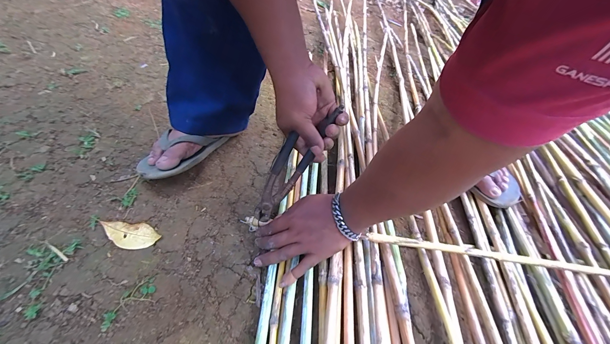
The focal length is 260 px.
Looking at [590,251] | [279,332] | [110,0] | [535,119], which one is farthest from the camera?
[110,0]

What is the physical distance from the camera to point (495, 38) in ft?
0.51

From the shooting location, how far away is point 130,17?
983 mm

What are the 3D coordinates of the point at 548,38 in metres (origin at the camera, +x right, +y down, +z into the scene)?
(0.125, -0.068, 0.134)

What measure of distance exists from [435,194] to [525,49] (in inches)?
5.22

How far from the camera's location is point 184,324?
1.191ft

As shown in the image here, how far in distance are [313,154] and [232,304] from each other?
0.25 m

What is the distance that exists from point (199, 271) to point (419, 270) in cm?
36.8

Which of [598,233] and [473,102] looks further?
[598,233]

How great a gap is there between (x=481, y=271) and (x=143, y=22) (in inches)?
50.14

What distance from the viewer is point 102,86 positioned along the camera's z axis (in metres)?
0.70

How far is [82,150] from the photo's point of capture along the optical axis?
53.5cm

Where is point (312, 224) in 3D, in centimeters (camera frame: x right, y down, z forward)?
(1.1, 7.7, 38.6)

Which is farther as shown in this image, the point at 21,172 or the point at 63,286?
the point at 21,172

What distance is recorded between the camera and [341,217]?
383 mm

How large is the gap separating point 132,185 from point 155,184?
0.131 feet

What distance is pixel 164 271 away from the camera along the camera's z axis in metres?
0.40

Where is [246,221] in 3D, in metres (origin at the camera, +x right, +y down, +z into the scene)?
(-0.099, 0.083, 0.442)

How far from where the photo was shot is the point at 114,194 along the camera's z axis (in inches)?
18.92

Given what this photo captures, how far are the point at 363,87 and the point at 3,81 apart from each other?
3.080 feet

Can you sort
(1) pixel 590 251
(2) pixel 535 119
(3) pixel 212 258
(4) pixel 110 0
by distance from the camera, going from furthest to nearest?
(4) pixel 110 0
(1) pixel 590 251
(3) pixel 212 258
(2) pixel 535 119

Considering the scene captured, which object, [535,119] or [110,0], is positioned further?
[110,0]

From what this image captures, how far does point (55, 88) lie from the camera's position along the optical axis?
0.68 metres
